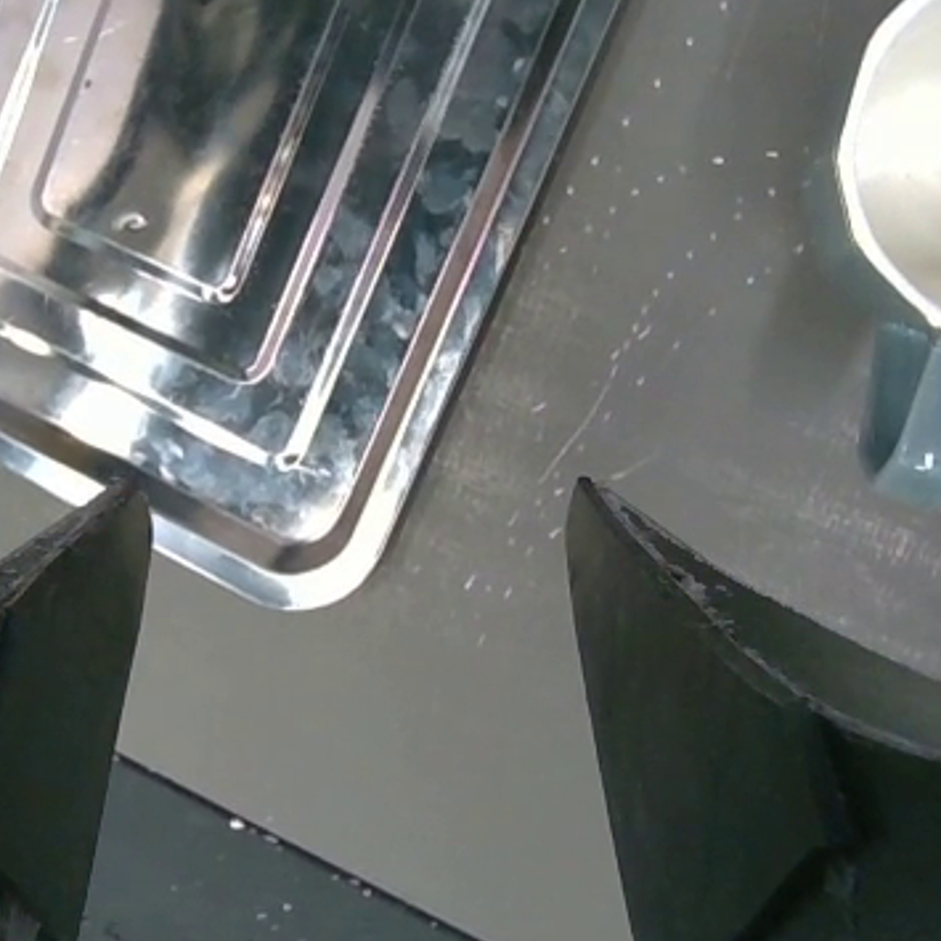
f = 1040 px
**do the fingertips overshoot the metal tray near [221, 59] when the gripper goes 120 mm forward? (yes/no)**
no

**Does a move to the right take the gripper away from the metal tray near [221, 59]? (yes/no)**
yes

